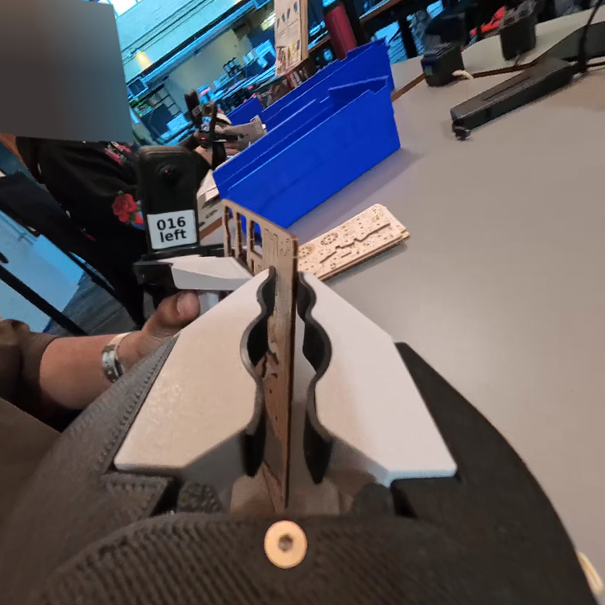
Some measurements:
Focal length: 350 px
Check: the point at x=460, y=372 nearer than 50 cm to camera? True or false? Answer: True.
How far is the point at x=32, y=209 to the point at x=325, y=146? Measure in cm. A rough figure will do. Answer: Straight line: 94 cm.
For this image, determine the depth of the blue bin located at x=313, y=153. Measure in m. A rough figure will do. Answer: The blue bin located at x=313, y=153 sits about 0.51 m away.
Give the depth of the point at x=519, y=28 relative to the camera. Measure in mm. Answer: Looks like 564 mm.
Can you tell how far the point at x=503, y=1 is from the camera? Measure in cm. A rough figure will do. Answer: 192 cm.
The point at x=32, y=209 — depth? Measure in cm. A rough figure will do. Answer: I'd say 98 cm.
